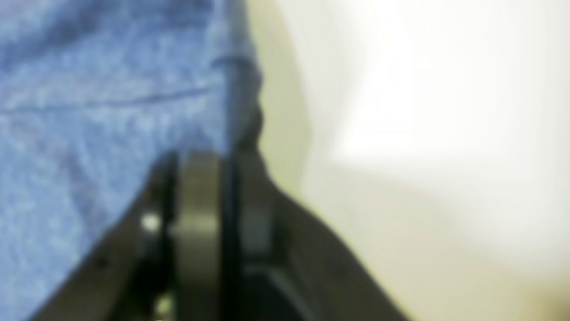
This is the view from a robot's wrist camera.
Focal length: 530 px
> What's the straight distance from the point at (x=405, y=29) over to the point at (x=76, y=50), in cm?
about 7.9 cm
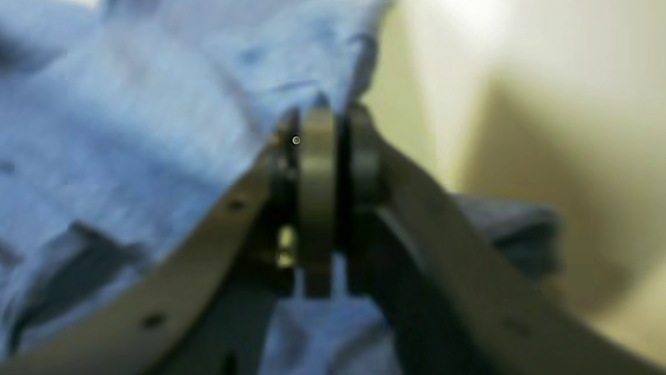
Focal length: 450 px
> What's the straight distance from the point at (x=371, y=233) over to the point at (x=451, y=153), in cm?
about 12.7 cm
